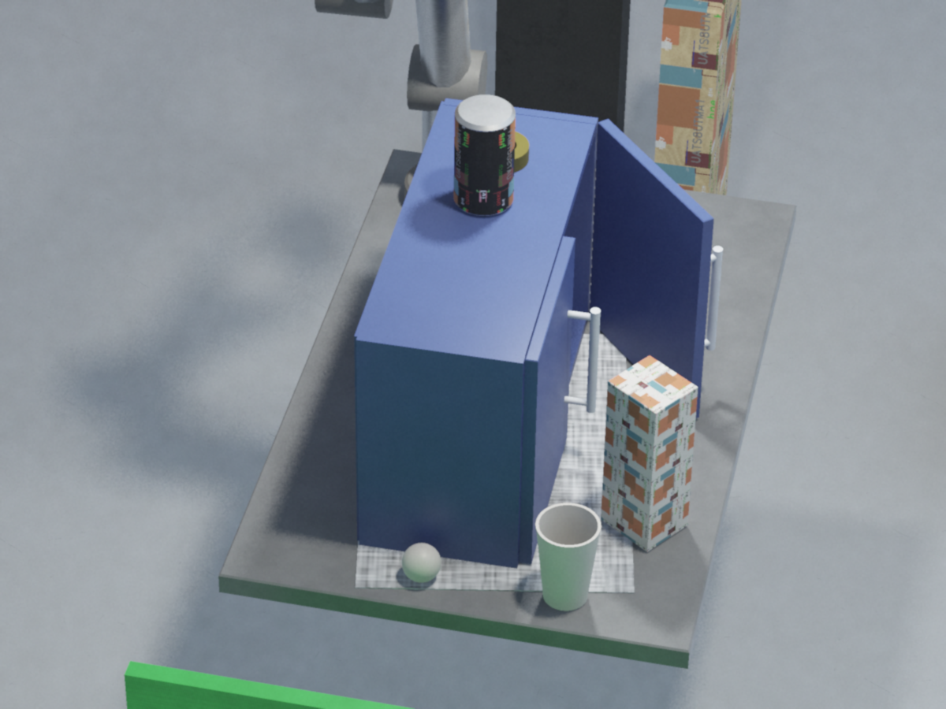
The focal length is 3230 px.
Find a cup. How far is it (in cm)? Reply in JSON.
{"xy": [567, 553], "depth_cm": 341.8}
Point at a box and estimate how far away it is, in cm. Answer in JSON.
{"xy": [648, 453], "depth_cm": 347.1}
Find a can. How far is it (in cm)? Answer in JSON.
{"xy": [484, 155], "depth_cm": 348.4}
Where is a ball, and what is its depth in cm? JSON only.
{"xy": [421, 562], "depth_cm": 348.7}
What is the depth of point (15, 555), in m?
4.736
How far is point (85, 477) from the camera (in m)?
4.870
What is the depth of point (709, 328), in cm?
369.1
